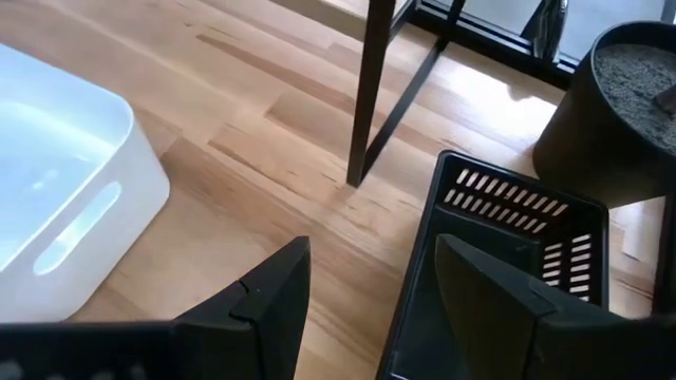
What distance is the white basket at (86,183) from the robot's fingertips, in centimetres?
Answer:
15.9cm.
How far ahead along the tool axis is the black basket at (531,225) from the TCP, in centimetres?
Answer:
13.6cm.
Align with the black basket at (531,225): left or right?
Answer:
Right.
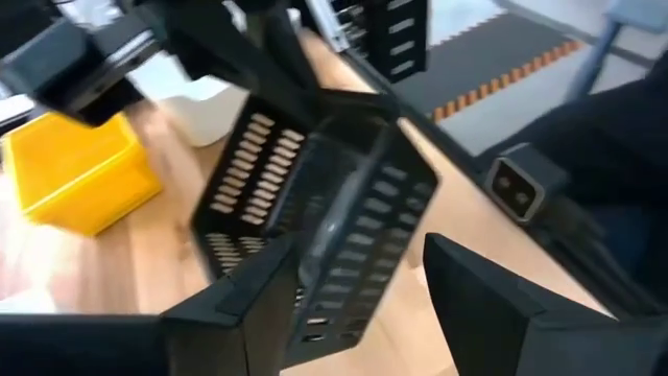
What distance is the yellow basket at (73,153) from the robot's fingertips, in centimetres?
Answer:
42.2cm.
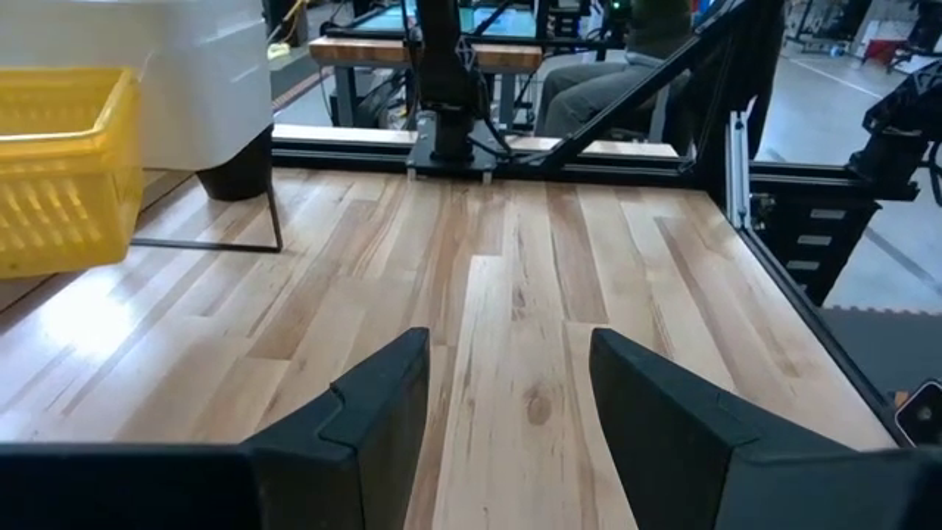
What distance is the yellow basket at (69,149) from the robot's fingertips, in centimetres?
Answer:
22.2cm.
